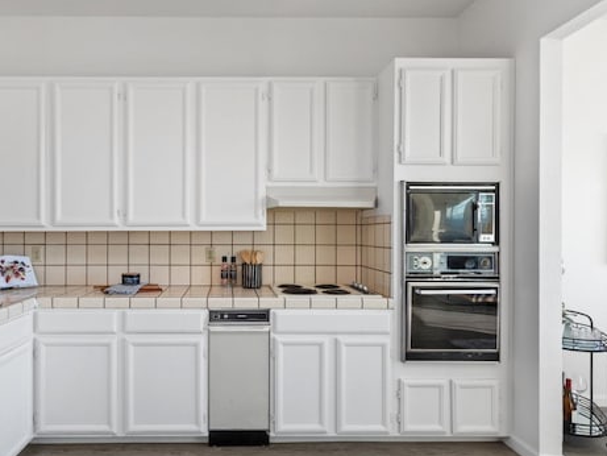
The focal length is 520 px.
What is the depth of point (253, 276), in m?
3.60
